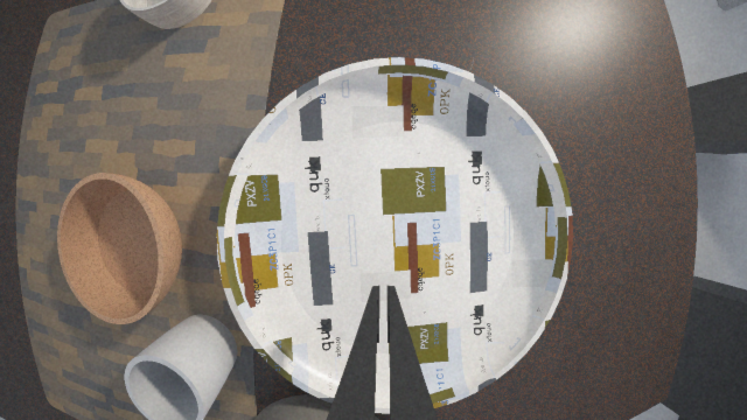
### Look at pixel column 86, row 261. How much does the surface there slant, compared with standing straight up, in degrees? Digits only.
13

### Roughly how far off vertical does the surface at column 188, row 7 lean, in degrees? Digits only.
6

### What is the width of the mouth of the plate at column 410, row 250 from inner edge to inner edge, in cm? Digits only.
21.7

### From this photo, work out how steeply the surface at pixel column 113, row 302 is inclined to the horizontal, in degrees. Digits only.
80

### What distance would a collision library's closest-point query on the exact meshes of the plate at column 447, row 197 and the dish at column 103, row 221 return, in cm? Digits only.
3.2

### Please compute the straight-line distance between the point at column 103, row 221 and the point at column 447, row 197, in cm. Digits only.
25.4

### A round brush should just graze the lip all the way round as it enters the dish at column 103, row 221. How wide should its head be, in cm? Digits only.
9.1

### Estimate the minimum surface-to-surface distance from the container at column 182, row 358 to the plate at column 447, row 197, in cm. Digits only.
2.2

